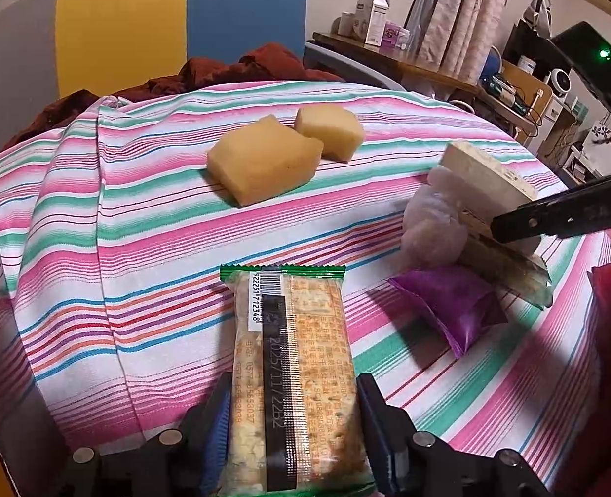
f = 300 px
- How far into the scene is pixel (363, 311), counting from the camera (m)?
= 0.153
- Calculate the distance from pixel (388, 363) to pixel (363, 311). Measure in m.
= 0.030
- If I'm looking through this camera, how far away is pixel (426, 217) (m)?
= 0.170
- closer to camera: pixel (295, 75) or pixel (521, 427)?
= pixel (521, 427)
